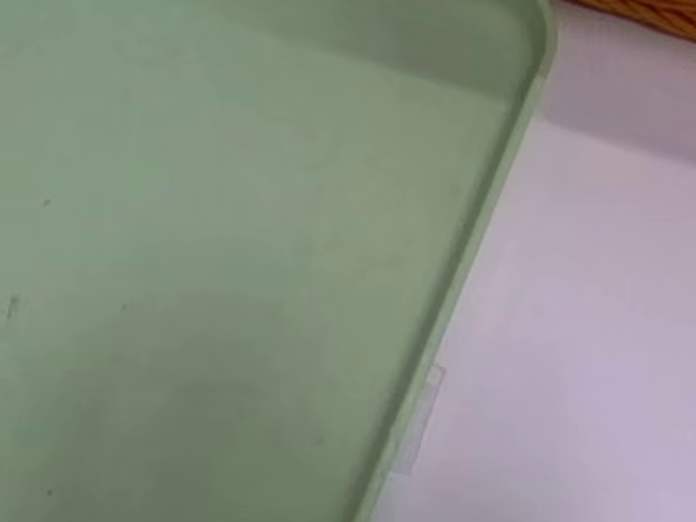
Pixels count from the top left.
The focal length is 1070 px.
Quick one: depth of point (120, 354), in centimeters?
Roughly 27.0cm from the viewpoint.
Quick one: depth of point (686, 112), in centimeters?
Roughly 31.5cm from the viewpoint.
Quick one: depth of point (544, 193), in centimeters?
Roughly 30.0cm from the viewpoint.
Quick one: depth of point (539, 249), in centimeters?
Roughly 29.0cm from the viewpoint.
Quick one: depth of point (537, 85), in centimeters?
Roughly 31.0cm from the viewpoint.
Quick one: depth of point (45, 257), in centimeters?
Roughly 28.5cm from the viewpoint.
